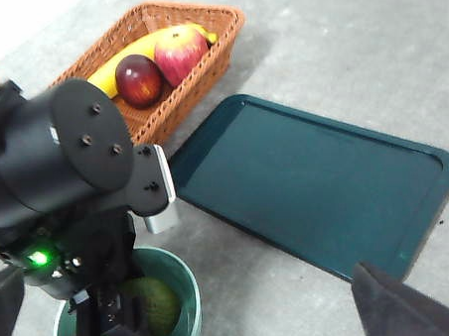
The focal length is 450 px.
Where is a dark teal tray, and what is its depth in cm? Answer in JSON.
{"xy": [337, 193], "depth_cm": 42.9}
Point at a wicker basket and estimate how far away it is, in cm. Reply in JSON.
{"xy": [152, 124], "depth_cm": 47.8}
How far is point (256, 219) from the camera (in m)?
0.435
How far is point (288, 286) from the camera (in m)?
0.385
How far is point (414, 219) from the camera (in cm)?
38.9
